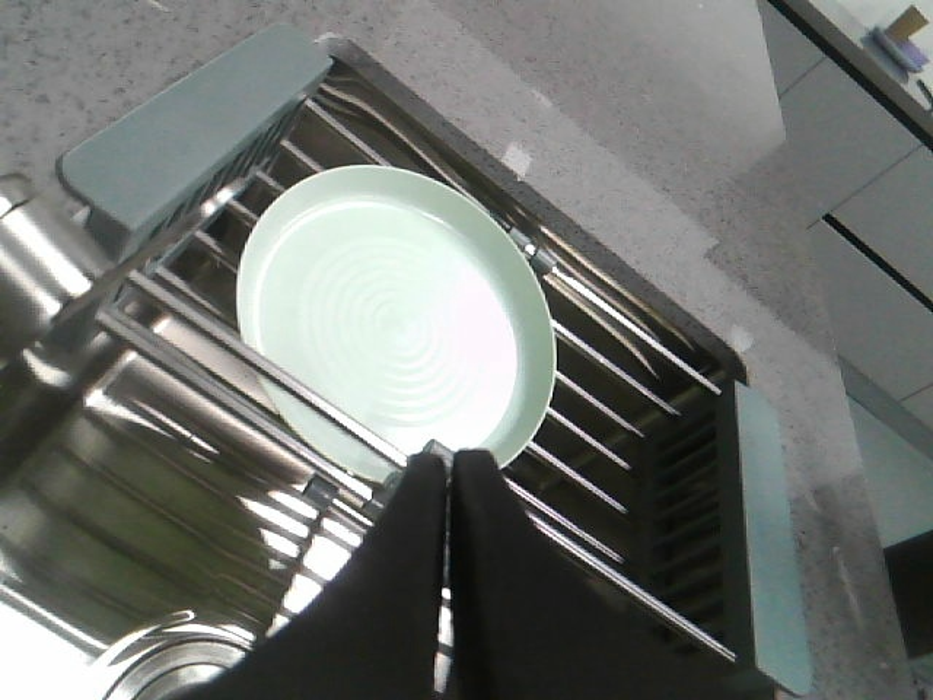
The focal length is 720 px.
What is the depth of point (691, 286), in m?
0.52
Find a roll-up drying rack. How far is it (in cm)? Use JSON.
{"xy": [642, 439], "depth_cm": 49.8}
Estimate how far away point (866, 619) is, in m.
0.41
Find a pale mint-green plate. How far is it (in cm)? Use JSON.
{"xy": [395, 323], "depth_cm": 40.2}
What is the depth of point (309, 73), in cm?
39.8
